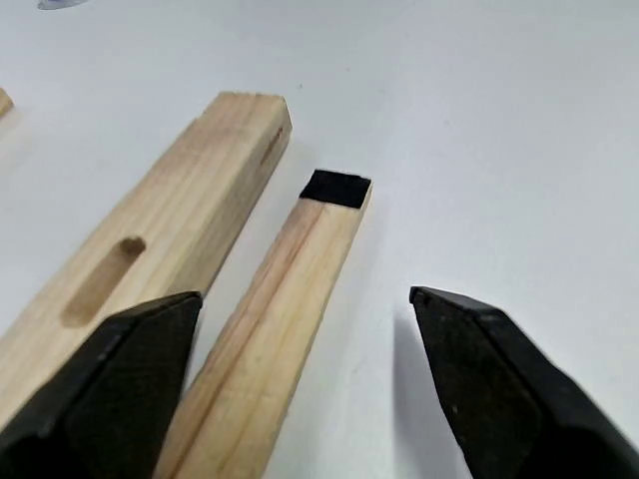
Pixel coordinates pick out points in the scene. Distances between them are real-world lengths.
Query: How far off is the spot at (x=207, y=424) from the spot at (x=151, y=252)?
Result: approx 5.9 centimetres
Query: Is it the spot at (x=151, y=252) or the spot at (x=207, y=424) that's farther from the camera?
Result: It would be the spot at (x=151, y=252).
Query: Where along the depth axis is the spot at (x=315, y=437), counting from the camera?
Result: About 9.2 centimetres from the camera.
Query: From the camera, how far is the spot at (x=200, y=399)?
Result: The camera is 8.5 centimetres from the spot at (x=200, y=399).
